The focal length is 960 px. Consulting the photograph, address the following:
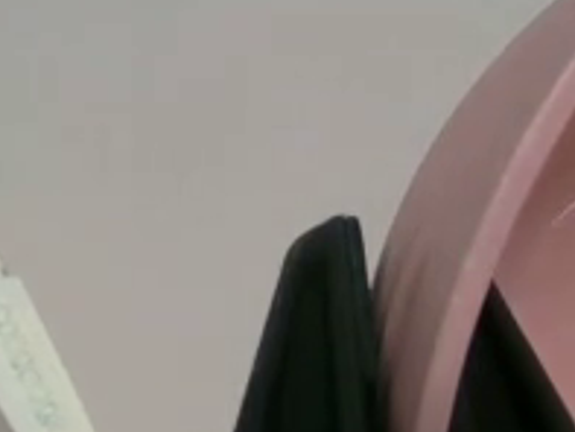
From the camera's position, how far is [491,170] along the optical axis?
0.086 metres

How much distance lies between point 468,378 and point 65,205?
1.063ft

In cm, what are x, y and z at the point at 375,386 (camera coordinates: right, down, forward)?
(0.9, 1.7, 9.1)

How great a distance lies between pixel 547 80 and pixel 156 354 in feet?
0.913

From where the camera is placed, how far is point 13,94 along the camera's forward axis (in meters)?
0.444

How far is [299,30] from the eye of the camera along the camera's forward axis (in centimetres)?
55.4

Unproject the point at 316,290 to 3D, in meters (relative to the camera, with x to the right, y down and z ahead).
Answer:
(0.003, 0.008, 0.103)

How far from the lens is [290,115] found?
486mm

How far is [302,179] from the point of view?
1.470ft

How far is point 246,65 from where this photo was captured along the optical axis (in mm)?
511

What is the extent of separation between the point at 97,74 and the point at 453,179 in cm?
39.7

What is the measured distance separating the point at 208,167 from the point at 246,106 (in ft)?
0.188

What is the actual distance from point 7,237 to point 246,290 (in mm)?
96

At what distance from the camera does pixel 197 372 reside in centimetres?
34.7

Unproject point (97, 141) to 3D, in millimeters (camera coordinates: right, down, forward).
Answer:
(-85, -32, 433)

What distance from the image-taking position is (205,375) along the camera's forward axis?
0.347 metres

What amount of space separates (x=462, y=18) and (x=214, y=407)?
0.367 meters

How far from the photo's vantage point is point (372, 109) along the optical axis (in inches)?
20.05
